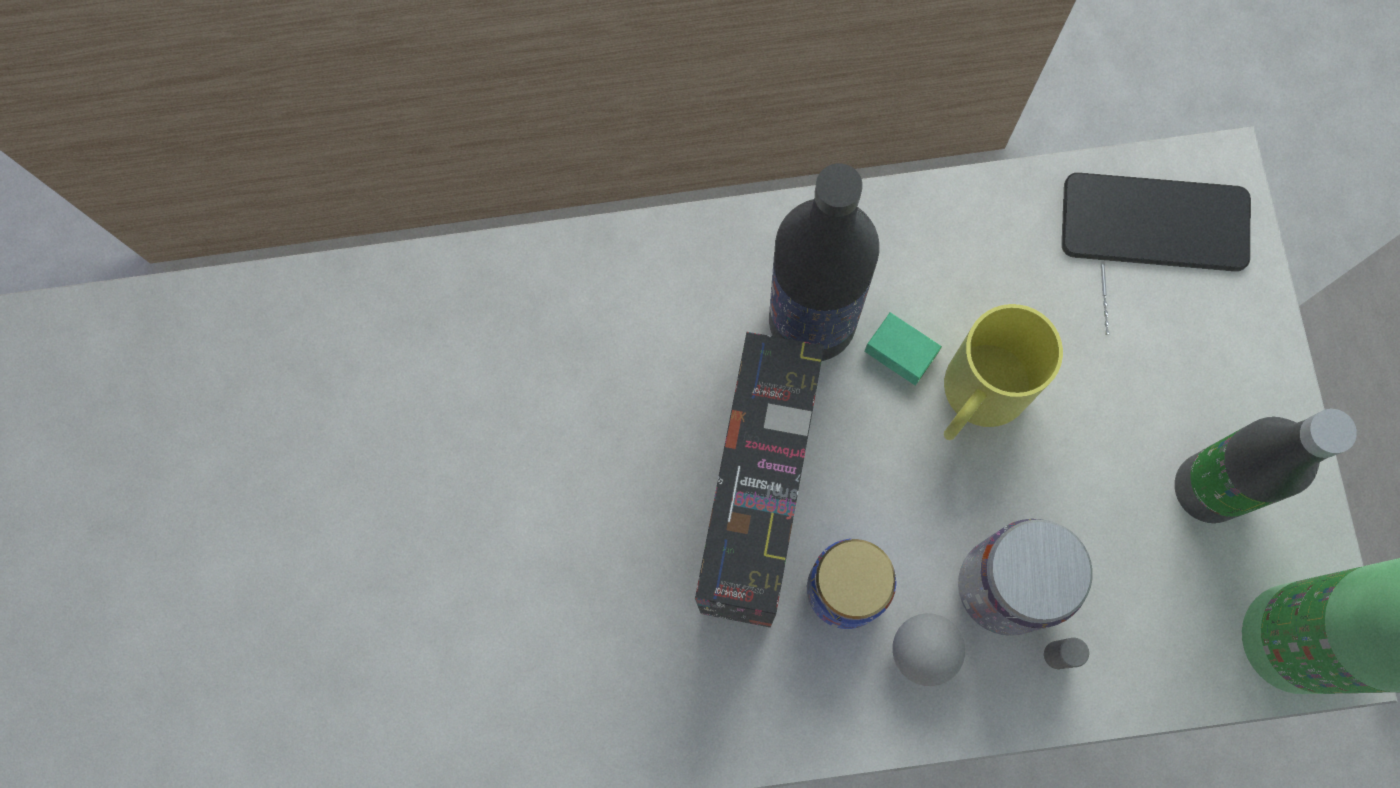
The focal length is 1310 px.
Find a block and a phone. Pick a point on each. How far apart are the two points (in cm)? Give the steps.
Block: at (902, 348), depth ≈ 110.1 cm
Phone: at (1156, 221), depth ≈ 113.9 cm
Difference in the image plane ≈ 25.2 cm
Depth difference = 113.9 - 110.1 = 3.8 cm
Total distance = √(difference in the image plane² + depth difference²) = √(25.2² + 3.8²) = 25.5 cm
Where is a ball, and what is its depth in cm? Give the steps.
Position in the image: (928, 649)
Edges: (892, 649), (964, 649)
Size in the image = 964 - 892 = 72 px
Physical size ≈ 5.5 cm
Distance = focal length · physical size / size in the image = 1310 · 5.5 / 72 = 100.1 cm
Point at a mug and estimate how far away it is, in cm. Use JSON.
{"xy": [1005, 362], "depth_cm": 111.8}
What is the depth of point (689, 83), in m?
1.71
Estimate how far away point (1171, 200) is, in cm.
114.3
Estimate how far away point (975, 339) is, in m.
1.09
